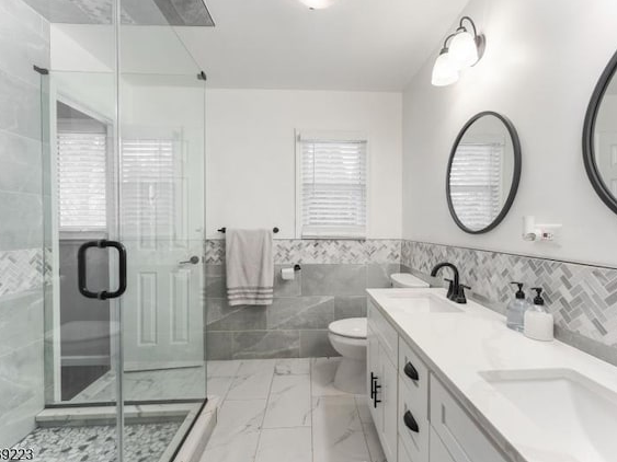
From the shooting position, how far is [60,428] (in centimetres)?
136

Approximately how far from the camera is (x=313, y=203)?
8.43ft

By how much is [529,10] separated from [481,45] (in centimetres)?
32

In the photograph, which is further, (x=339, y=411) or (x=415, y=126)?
(x=415, y=126)

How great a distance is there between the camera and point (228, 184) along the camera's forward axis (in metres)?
2.58

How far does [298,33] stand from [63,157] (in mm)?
1441

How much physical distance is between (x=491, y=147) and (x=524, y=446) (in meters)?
1.28

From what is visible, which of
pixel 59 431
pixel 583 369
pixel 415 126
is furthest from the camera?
pixel 415 126

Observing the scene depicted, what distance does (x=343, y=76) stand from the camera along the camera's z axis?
231cm

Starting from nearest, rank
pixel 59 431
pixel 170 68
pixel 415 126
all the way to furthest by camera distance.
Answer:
1. pixel 59 431
2. pixel 170 68
3. pixel 415 126

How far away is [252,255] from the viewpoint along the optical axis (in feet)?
8.20

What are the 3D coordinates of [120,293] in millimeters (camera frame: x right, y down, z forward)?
(-759, 255, 1245)

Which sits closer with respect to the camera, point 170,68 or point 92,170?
point 92,170

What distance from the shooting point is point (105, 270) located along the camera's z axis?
1.32 meters

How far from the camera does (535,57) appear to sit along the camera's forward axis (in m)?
1.08

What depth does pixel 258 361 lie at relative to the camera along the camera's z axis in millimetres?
2554

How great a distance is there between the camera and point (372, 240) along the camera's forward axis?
102 inches

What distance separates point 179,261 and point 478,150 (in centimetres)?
176

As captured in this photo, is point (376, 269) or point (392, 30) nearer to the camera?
point (392, 30)

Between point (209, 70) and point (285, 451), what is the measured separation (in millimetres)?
2595

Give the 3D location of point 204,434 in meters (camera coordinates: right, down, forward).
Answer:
(-0.55, 1.09, 1.62)

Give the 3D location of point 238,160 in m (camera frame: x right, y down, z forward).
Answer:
(-0.60, -0.61, 2.58)

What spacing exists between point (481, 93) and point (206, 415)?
2.29 metres
